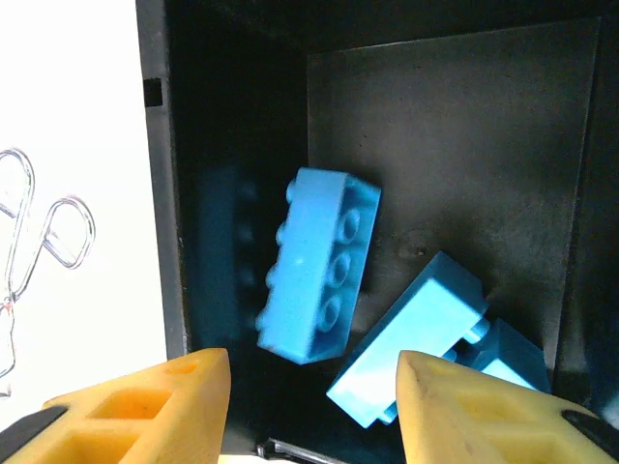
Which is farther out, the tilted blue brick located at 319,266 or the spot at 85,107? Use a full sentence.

Of the tilted blue brick located at 319,266 and the spot at 85,107, the one sitting further away is the spot at 85,107.

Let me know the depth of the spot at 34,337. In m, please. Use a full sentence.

The spot at 34,337 sits 0.301 meters from the camera.

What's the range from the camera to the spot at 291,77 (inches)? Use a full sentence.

The z-distance from the camera to the spot at 291,77 is 5.9 inches.

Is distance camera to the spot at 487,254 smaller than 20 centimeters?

Yes.

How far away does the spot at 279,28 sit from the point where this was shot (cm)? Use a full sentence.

The estimated depth of the spot at 279,28 from the camera is 13.3 centimeters.

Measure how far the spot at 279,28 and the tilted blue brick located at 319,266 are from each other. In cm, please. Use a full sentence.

The spot at 279,28 and the tilted blue brick located at 319,266 sit about 8.5 centimeters from each other.

